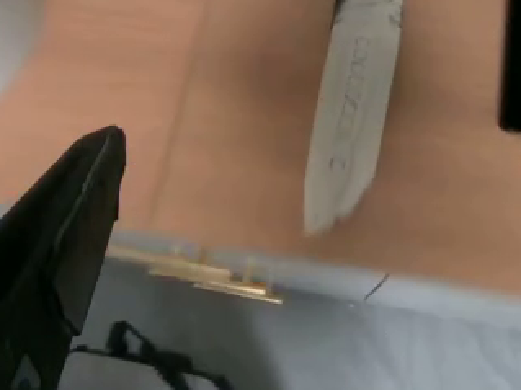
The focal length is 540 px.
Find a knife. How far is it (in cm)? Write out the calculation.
Position in the image: (366, 17)
Endpoints: (331, 43), (395, 55)
Span in pixels = √((395 - 331)² + (55 - 43)²) = 65 px
Real span ≈ 4.4 cm
Depth = focal length · real span / span in pixels = 540 · 4.4 / 65 = 36.6 cm
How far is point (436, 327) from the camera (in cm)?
101.6
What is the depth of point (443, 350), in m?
1.01
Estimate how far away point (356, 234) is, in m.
0.33
